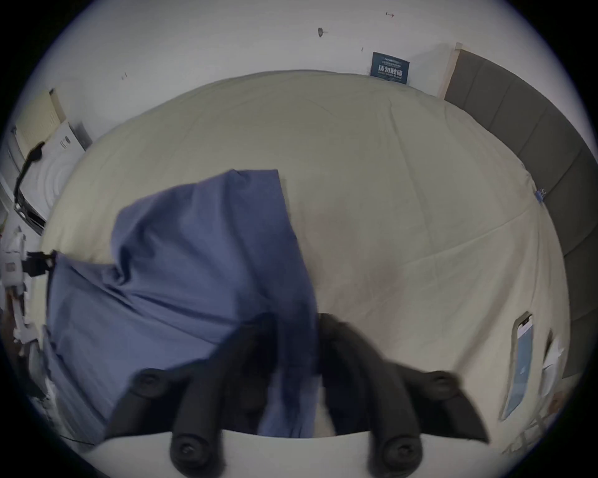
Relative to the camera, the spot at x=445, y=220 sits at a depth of 13cm.
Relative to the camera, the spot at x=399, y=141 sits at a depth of 19cm.
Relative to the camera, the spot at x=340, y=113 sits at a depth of 23cm.
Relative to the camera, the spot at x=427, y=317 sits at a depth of 10cm.
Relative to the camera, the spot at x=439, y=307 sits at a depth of 10cm.
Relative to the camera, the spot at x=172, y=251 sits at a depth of 19cm.
